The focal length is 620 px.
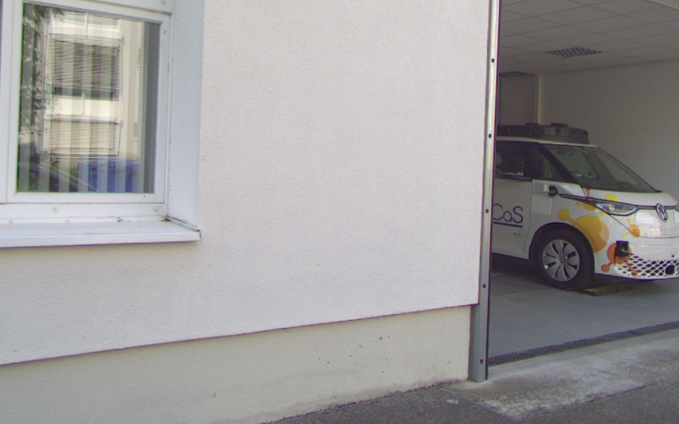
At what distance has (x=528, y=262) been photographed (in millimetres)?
9061

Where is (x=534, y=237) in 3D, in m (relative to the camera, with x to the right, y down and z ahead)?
(2.43, 0.29, 8.33)

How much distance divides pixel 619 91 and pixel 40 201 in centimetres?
932

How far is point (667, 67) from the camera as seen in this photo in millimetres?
9591

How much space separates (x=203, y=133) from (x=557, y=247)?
6.07 metres

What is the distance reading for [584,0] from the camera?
671 centimetres

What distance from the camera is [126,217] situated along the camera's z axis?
127 inches

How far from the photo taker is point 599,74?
33.8 feet

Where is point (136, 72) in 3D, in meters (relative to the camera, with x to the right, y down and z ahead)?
(-1.23, -0.81, 3.56)

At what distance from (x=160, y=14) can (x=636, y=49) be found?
825cm

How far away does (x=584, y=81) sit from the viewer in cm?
1051

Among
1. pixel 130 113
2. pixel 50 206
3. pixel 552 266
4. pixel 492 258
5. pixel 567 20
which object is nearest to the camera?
pixel 50 206

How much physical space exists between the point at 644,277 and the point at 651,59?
322 centimetres

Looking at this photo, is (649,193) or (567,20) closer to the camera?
(567,20)

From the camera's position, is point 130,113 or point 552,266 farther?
point 552,266

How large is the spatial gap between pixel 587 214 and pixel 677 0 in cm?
243

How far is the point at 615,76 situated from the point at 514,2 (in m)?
4.09

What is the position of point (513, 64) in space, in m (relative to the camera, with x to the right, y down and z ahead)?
(3.09, -2.57, 11.47)

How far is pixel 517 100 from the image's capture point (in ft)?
37.7

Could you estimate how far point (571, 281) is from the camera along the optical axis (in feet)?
26.3

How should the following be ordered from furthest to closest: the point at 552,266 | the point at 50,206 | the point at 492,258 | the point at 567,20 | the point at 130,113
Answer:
the point at 492,258 → the point at 552,266 → the point at 567,20 → the point at 130,113 → the point at 50,206

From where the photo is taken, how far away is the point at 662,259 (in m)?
8.24
